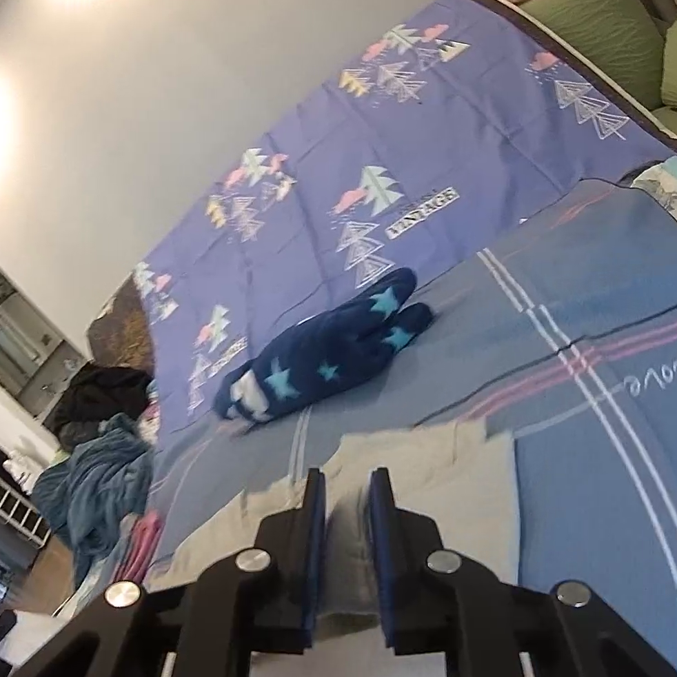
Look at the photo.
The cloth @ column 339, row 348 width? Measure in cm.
Approx. 9.9 cm
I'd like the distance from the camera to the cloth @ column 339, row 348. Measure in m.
Approx. 0.482 m
